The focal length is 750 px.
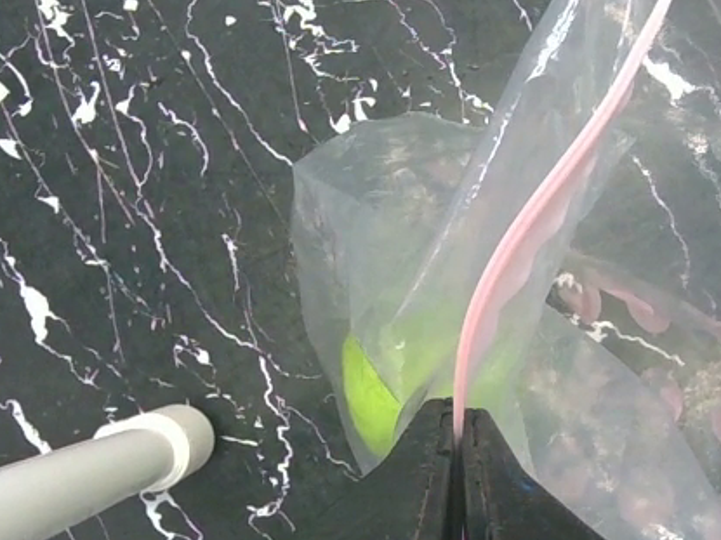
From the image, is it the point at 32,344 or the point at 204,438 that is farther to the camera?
the point at 32,344

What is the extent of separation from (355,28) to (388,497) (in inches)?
12.43

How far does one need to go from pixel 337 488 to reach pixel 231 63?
0.21 metres

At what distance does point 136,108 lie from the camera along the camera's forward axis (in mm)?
388

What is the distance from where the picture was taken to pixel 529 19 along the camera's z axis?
362mm

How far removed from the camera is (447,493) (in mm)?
97

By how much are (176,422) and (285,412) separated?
57mm

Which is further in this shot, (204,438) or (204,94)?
(204,94)

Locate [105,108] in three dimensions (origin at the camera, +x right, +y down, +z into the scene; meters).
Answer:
(-0.121, -0.077, 0.390)

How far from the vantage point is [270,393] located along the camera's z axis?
0.37m

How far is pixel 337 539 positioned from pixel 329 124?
1.015 feet

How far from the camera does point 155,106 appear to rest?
386 millimetres

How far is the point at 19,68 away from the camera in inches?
15.63

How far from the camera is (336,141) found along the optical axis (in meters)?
0.37

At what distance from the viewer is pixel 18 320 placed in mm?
392

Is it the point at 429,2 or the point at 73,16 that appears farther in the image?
the point at 73,16

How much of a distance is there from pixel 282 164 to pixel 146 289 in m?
0.09

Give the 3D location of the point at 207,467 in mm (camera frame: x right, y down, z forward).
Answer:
(-74, 97, 375)

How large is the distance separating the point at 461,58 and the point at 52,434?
0.889 ft

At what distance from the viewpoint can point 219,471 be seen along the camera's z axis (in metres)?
0.37

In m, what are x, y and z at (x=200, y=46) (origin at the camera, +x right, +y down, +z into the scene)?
(-0.075, -0.107, 0.385)
